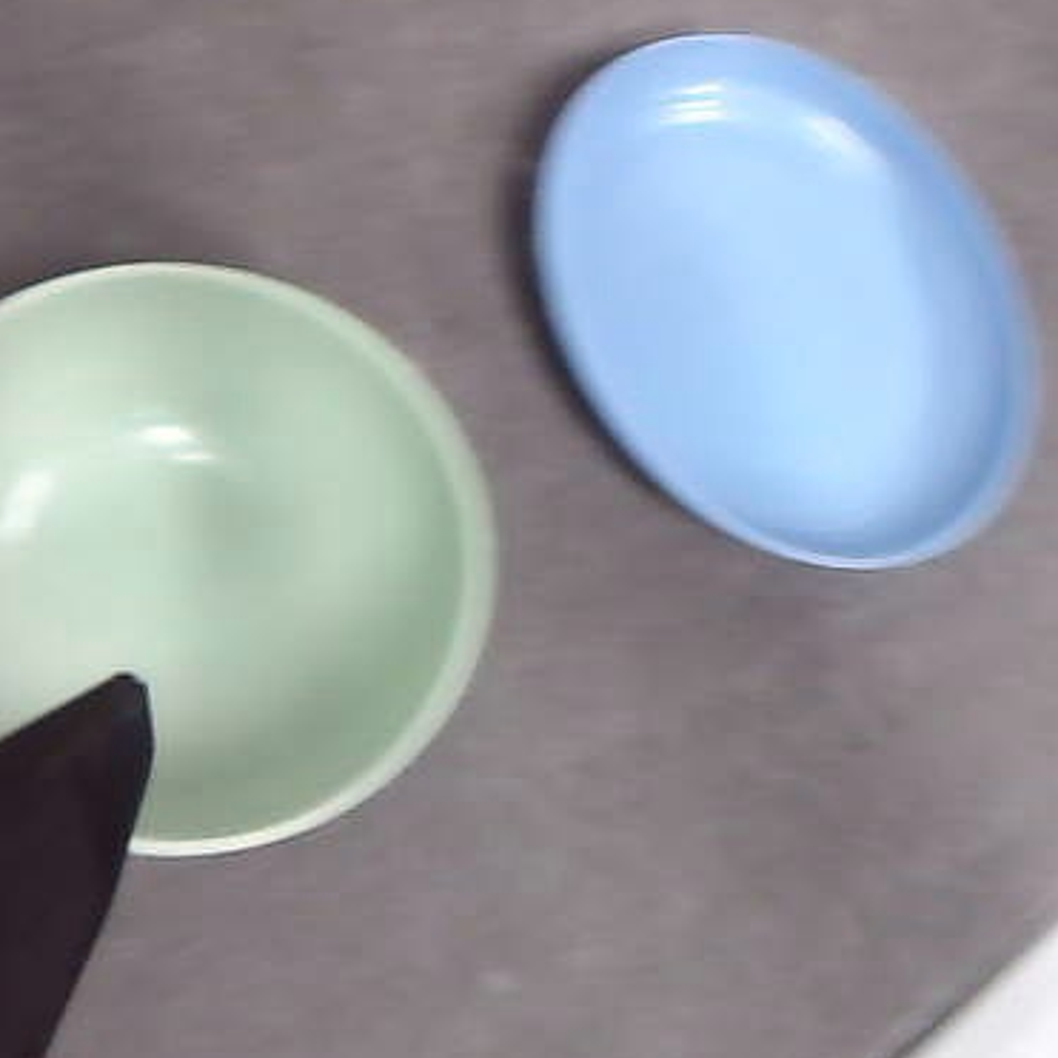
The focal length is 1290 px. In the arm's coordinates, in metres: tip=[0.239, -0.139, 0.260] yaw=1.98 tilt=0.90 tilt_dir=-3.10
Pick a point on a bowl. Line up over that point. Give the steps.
Bowl: pixel (172, 548)
Spot straight below the gripper: (227, 915)
Error right in the image: about -0.028 m
Error up in the image: about 0.089 m
Image right, in the arm's axes = (cos(yaw), sin(yaw)) = (cos(1.98), sin(1.98)) = (-0.398, 0.917)
Image up, in the arm's axes = (-sin(yaw), cos(yaw)) = (-0.917, -0.398)
Move = error right * image right + error up * image up = -0.028 * (-0.398, 0.917) + 0.089 * (-0.917, -0.398) = (-0.070, -0.061) m
New position = tip + move = (0.239, -0.139) + (-0.070, -0.061) = (0.169, -0.200) m
Length of the move = sqrt((-0.070)^2 + (-0.061)^2) = 0.093 m
Lined up to begin with (within 0.02 m)? 0.093 >= 0.02, so no
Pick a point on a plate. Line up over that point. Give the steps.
Plate: pixel (785, 292)
Spot straight below the gripper: (227, 915)
Error right in the image: about 0.164 m
Error up in the image: about 0.212 m
Image right, in the arm's axes = (cos(yaw), sin(yaw)) = (cos(1.98), sin(1.98)) = (-0.398, 0.917)
Image up, in the arm's axes = (-sin(yaw), cos(yaw)) = (-0.917, -0.398)
Move = error right * image right + error up * image up = 0.164 * (-0.398, 0.917) + 0.212 * (-0.917, -0.398) = (-0.260, 0.066) m
New position = tip + move = (0.239, -0.139) + (-0.260, 0.066) = (-0.021, -0.073) m
Length of the move = sqrt((-0.260)^2 + 0.066^2) = 0.268 m
Lined up to begin with (within 0.02 m)? 0.268 >= 0.02, so no
